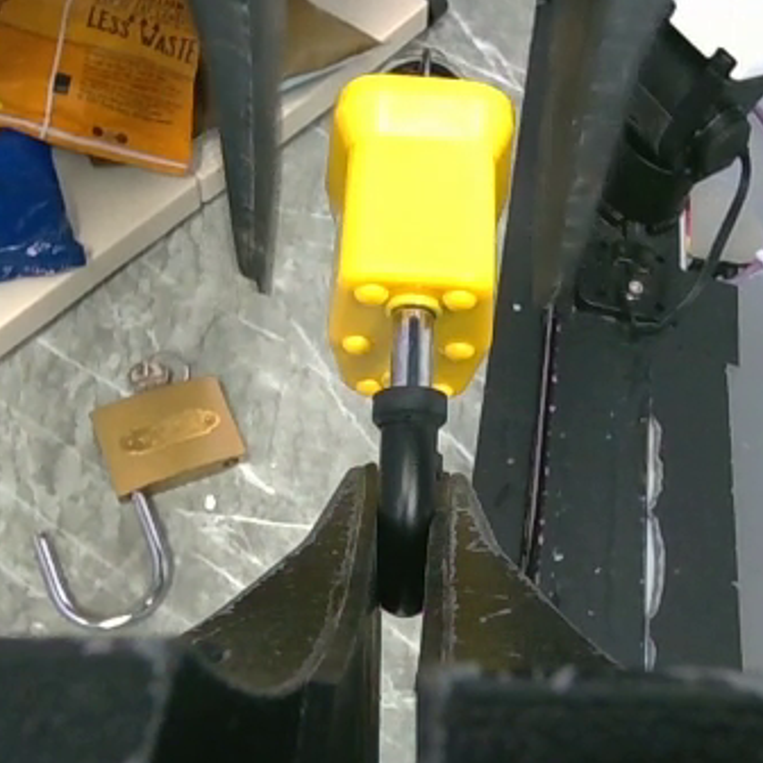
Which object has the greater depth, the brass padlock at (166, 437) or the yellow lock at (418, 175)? The brass padlock is farther.
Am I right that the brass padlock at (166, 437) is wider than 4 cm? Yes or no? Yes
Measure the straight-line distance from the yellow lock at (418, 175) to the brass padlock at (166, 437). Roughly 0.357 m in a straight line.
